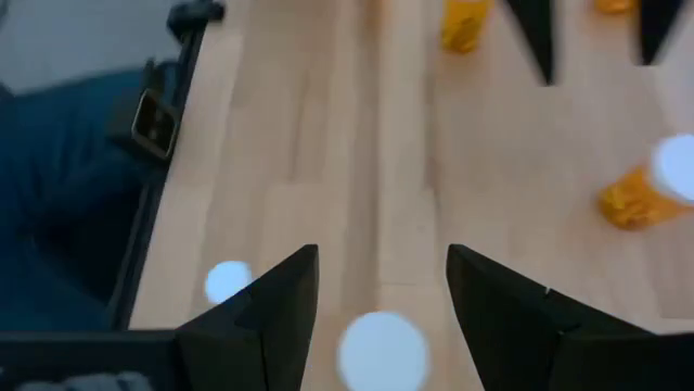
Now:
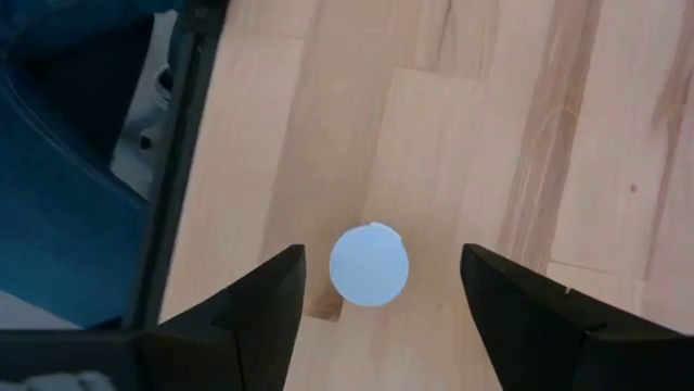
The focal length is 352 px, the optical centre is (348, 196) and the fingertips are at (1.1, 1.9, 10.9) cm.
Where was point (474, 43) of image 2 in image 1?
[312, 161]
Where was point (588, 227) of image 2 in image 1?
[399, 257]
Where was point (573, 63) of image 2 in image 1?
[369, 157]
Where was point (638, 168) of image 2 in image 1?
[421, 215]
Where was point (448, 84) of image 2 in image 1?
[301, 187]
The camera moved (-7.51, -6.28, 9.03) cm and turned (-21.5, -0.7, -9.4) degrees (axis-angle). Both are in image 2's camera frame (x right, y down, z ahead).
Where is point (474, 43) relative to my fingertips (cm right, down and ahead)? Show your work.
In image 1: (312, 161)
Lens distortion: small
With the camera's turn undone = (312, 161) rotated by (21.5, 0.7, 9.4) degrees = (331, 10)
Parallax in x = 331 - 474 = -143 px
Pixels from centre = 331 - 348 = -17 px
Depth = (focal length * move right - pixels from centre * move ahead) / parallax = (352 * (-7.51) - (-17) * 9.03) / (-143) = (-2643.52 - (-153.51)) / (-143) = -2490.01 / (-143) = 17.4 cm
Right of the camera = (x - centre x) * depth / focal length = (474 - 348) * 17.4 / 352 = 6.2 cm
Down from the camera = (y - centre y) * depth / focal length = (43 - 196) * 17.4 / 352 = -7.6 cm
From the fingertips = (right, down, depth) - fingertips = (6.2, -7.6, 17.4) - (1.1, 1.9, 10.9) = (5.1, -9.5, 6.5) cm
Would the fingertips close on that exact spot? no
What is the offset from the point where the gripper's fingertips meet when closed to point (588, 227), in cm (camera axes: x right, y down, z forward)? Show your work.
In image 1: (399, 257)
Lens distortion: small
With the camera's turn undone = (399, 257) rotated by (21.5, 0.7, 9.4) degrees = (404, 132)
Parallax in x = 404 - 588 = -184 px
Pixels from centre = 404 - 348 = 56 px
Depth = (focal length * move right - pixels from centre * move ahead) / parallax = (352 * (-7.51) - 56 * 9.03) / (-184) = (-2643.52 - 505.68) / (-184) = -3149.2 / (-184) = 17.1 cm
Right of the camera = (x - centre x) * depth / focal length = (588 - 348) * 17.1 / 352 = 11.7 cm
Down from the camera = (y - centre y) * depth / focal length = (227 - 196) * 17.1 / 352 = 1.5 cm
From the fingertips = (right, down, depth) - fingertips = (11.7, 1.5, 17.1) - (1.1, 1.9, 10.9) = (10.6, -0.4, 6.2) cm
Would the fingertips close on that exact spot? no
